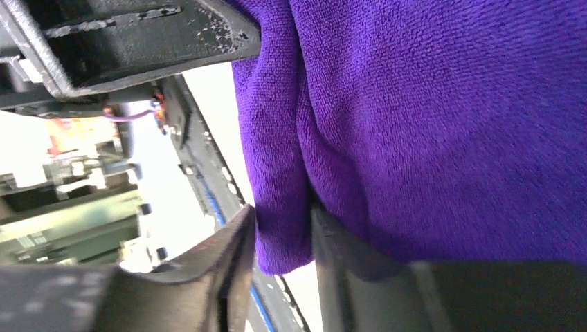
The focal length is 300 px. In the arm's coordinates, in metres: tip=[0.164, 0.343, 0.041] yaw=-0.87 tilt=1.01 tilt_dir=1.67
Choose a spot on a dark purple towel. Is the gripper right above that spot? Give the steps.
Dark purple towel: pixel (412, 99)
Spot straight below the gripper: (285, 209)
Error right in the picture ≈ 0.051 m
Error up in the picture ≈ 0.059 m
Picture right, in the arm's axes = (cos(yaw), sin(yaw)) = (cos(-0.87), sin(-0.87)) = (0.645, -0.764)
Picture up, in the arm's axes = (-sin(yaw), cos(yaw)) = (0.764, 0.645)
Move = error right × picture right + error up × picture up = 0.051 × (0.645, -0.764) + 0.059 × (0.764, 0.645) = (0.078, -0.001) m
Target = tip + move = (0.164, 0.343) + (0.078, -0.001) = (0.242, 0.342) m
Length of the move = √(0.078² + (-0.001)²) = 0.078 m
Lined up (within 0.02 m)? 0.078 ≥ 0.02, so no
